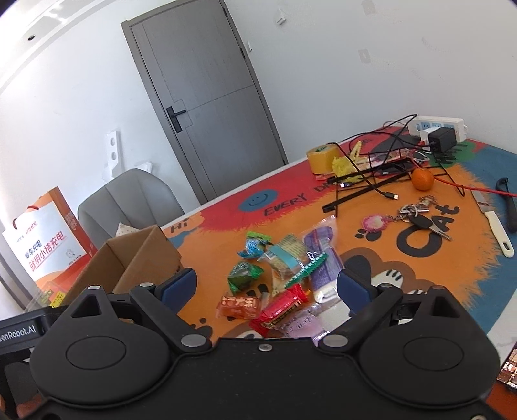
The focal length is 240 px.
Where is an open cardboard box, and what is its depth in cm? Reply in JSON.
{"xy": [135, 258], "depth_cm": 30.3}
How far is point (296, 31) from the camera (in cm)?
96.2
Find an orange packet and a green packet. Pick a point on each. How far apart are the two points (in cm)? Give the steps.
Orange packet: pixel (239, 305), depth ~ 27.4 cm
Green packet: pixel (244, 275), depth ~ 30.9 cm
Gap across the image ~ 3.0 cm
Depth gap = 30.9 - 27.4 = 3.5 cm
Straight-line distance = sqrt(gap across the image**2 + depth gap**2) = sqrt(3.0**2 + 3.5**2) = 4.6 cm
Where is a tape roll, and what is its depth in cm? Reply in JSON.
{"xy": [319, 158], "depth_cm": 54.0}
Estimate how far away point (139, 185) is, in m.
1.00
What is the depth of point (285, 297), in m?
0.25
